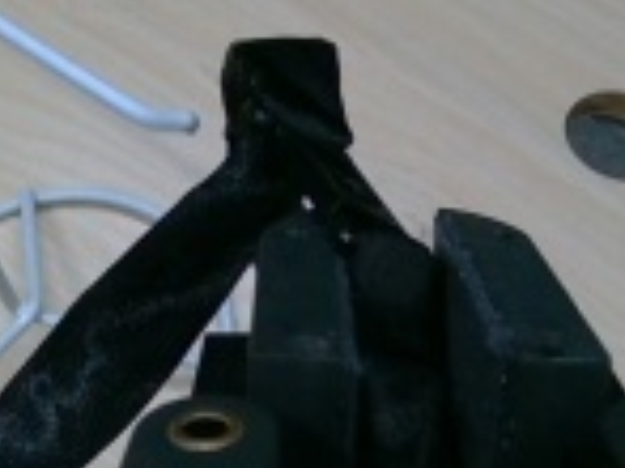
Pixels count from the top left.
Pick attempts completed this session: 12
### In this picture, how far from the camera is point <19, 14> in centimeters?
43.7 centimetres

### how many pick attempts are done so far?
12 pick attempts

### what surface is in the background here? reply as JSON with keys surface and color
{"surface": "wood-grain tabletop", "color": "light beige"}

### What's the distance from my viewpoint to the black strap at pixel <108, 338> in centimeters?
12.3 centimetres

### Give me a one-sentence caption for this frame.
Dark gripper jaws close in on a folded piece of black fabric, with white wire pieces nearby.

### Now find how far the black strap at pixel <108, 338> is from point <338, 457>. (Unit: centimeters)
5.4 centimetres

### Say the depth of point <338, 457>. (Unit: centimeters)
7.8 centimetres

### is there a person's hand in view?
No, no hand visible.

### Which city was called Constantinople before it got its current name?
Istanbul

